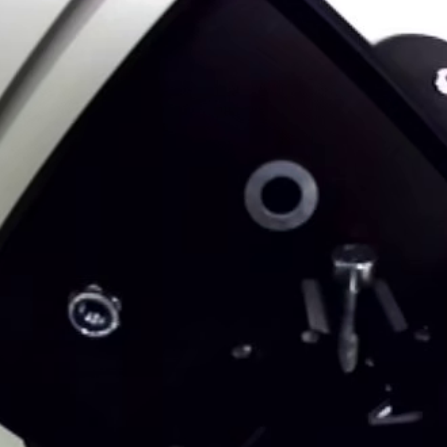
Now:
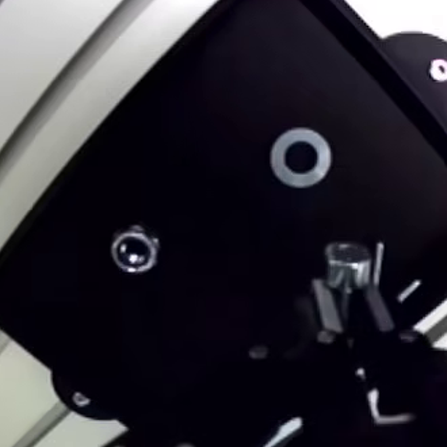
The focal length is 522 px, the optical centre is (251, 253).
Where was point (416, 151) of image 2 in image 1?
[420, 179]
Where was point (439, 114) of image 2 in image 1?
[446, 135]
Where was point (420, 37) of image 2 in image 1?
[421, 40]
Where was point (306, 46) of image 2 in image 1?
[281, 60]
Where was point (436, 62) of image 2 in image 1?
[443, 72]
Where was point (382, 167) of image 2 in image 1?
[380, 200]
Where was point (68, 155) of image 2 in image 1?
[12, 203]
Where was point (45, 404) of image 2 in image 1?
out of view
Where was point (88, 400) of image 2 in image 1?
out of view
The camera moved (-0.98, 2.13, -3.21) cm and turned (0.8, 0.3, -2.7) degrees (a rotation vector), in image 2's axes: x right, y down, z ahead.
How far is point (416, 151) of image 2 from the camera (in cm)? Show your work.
Same point in image 1: (420, 179)
Lens distortion: too large to triangulate
Estimated depth ≈ 19.8 cm
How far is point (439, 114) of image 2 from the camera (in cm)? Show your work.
Same point in image 1: (446, 135)
Lens distortion: too large to triangulate
Estimated depth ≈ 18.5 cm
